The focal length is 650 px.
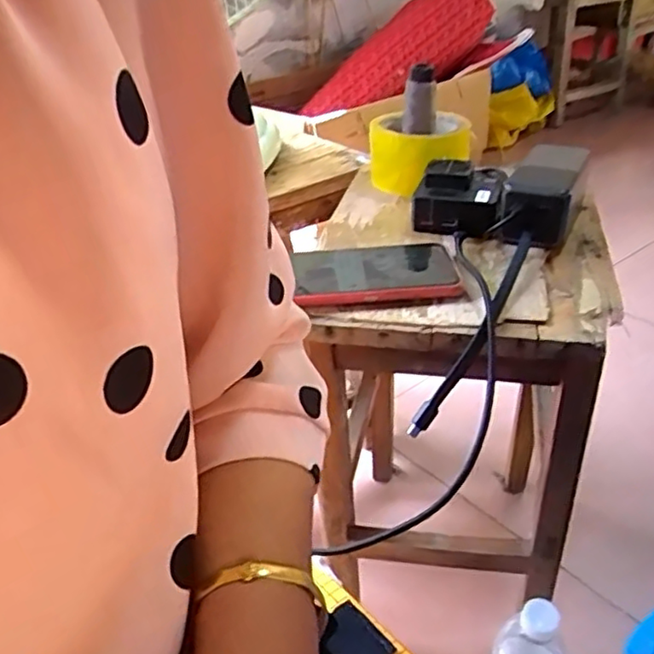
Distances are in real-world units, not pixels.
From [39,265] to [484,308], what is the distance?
332mm

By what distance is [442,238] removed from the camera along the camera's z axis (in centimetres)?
54.2

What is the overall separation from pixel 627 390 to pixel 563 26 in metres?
1.667

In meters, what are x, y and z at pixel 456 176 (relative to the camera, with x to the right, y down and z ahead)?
(0.113, -0.130, 0.565)

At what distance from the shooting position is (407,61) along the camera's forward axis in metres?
1.818

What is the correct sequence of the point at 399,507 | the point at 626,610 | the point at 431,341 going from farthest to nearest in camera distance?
the point at 399,507 → the point at 626,610 → the point at 431,341

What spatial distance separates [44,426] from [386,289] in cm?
31.4

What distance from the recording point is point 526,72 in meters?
2.280

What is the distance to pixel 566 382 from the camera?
44.7cm

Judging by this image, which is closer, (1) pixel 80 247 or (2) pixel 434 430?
(1) pixel 80 247

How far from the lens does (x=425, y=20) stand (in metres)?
1.859

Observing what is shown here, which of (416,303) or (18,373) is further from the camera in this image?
(416,303)

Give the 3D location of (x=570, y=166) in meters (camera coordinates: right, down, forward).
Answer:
(0.211, -0.138, 0.562)

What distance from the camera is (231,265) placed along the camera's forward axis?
239mm

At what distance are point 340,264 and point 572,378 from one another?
7.36 inches

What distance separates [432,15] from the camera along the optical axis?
6.206ft

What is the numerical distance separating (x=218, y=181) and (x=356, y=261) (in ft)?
0.905

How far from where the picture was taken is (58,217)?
157 millimetres

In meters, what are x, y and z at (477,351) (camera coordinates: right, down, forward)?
(0.099, 0.017, 0.422)

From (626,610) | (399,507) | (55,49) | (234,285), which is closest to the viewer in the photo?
(55,49)

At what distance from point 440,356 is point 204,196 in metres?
0.261

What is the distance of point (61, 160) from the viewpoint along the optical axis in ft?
0.503
